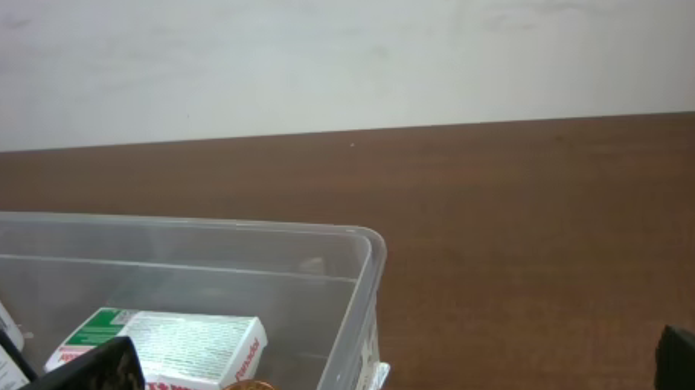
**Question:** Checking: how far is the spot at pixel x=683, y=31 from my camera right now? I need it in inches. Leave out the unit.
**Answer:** 20.1

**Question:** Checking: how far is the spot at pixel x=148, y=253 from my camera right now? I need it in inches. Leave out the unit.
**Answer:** 12.6

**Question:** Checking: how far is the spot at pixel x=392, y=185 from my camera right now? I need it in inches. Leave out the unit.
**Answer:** 19.9

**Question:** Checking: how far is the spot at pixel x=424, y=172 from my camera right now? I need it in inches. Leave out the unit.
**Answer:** 20.4

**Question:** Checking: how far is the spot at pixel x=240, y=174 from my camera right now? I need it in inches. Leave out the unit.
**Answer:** 22.7

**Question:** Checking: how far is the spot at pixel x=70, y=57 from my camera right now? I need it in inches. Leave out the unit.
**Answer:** 25.7

